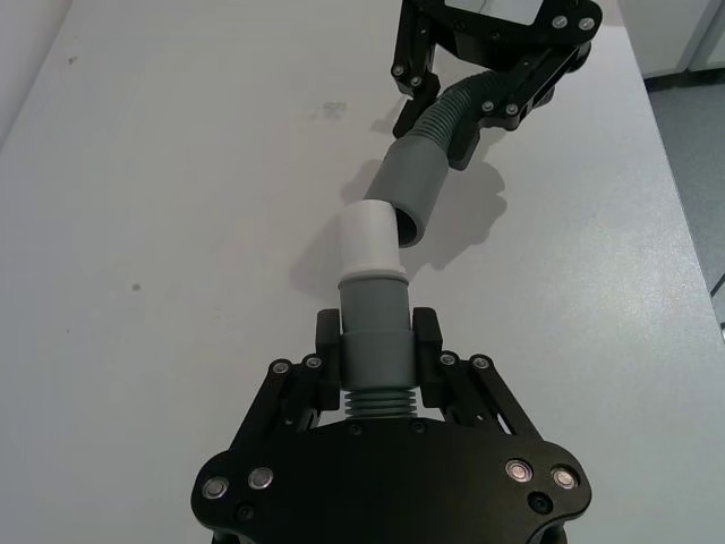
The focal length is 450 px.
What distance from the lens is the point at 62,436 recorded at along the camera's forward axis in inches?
8.14

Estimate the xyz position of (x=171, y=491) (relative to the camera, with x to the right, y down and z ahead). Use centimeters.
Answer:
(-8.2, 9.4, 19.2)

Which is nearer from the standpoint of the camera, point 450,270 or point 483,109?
point 483,109

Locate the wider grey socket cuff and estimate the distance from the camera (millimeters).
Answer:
(408, 187), 152 millimeters

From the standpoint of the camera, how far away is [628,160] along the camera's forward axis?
0.28m

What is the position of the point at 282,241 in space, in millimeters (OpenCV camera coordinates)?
(-47, -19, 266)

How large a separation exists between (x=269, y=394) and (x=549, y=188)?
220 mm

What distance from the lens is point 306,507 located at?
90mm

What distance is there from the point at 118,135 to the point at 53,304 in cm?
14.5

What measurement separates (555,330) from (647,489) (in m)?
0.08

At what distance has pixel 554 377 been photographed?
0.695ft

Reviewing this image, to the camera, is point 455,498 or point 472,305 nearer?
point 455,498

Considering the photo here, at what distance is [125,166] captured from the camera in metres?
0.31

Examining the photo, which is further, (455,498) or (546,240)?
(546,240)

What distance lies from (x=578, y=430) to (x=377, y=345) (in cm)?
12.0

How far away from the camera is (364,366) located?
0.14m

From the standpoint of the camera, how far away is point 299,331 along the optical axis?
0.23 meters

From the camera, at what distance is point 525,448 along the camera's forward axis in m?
0.10
